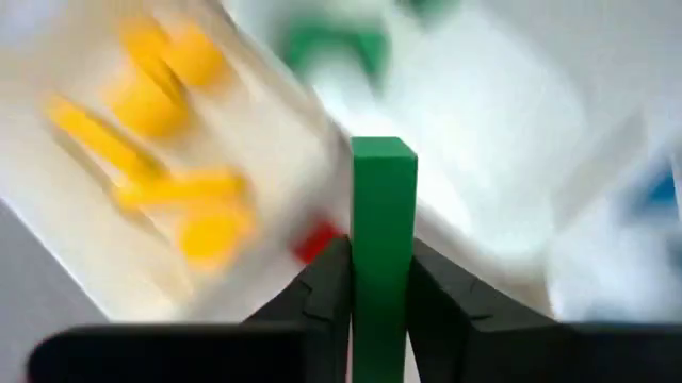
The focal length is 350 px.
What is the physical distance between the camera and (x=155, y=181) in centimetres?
22.2

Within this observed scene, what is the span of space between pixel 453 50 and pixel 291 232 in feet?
0.53

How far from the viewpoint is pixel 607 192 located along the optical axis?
8.33 inches

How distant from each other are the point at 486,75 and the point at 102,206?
0.28 meters

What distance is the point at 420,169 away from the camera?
0.737 feet

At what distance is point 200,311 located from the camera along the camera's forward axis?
23.6cm

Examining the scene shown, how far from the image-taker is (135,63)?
234 millimetres

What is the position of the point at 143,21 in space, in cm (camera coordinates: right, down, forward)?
(-13.9, -12.0, 24.3)

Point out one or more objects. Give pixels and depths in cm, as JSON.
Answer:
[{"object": "long green block", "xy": [380, 222], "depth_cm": 8.2}]

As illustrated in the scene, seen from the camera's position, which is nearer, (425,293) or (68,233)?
(425,293)

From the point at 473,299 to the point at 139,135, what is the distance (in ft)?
0.81

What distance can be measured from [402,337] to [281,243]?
14.9cm

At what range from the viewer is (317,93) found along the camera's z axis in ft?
0.77

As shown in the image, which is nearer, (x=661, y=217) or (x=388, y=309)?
(x=388, y=309)

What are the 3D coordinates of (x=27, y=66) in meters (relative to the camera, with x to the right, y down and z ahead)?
(-0.199, -0.079, 0.219)

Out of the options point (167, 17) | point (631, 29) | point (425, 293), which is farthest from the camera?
point (167, 17)

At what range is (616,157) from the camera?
0.21 meters

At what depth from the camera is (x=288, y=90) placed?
223 mm
